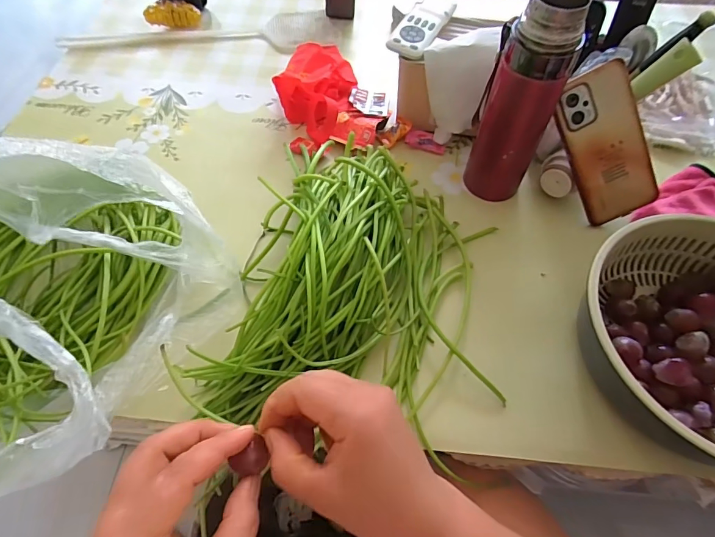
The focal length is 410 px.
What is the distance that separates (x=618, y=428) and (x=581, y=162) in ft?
0.909

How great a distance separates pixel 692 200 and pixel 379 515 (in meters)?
0.509

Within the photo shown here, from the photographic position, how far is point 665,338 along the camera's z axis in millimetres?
393

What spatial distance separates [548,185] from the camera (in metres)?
0.494

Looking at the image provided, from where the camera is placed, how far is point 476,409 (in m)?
0.378

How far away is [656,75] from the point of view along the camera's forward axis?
0.427 meters

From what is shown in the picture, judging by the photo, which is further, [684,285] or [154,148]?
[154,148]

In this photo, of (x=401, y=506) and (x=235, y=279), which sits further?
(x=235, y=279)

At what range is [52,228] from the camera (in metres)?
0.344

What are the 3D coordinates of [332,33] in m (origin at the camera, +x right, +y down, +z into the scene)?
(-0.044, -0.406, 0.712)

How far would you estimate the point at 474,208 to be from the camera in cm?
50.8

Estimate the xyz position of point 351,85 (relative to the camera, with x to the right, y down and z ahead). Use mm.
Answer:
(-8, -265, 597)

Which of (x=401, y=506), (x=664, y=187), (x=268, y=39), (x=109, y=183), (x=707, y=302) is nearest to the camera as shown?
(x=401, y=506)

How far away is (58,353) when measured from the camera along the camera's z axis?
0.275m

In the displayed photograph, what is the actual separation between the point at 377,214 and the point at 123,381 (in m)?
0.276

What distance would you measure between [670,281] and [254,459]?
0.455 meters

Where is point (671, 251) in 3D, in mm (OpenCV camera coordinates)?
(325, -17, 427)

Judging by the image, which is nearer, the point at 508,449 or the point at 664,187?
the point at 508,449

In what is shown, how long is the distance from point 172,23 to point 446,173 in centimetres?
54.9

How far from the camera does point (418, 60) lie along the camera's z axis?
1.595 feet

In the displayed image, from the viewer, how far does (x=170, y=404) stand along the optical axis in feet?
1.191

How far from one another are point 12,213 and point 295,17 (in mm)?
576

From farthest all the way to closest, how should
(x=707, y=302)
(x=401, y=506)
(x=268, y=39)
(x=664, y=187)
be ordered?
(x=268, y=39) > (x=664, y=187) > (x=707, y=302) > (x=401, y=506)
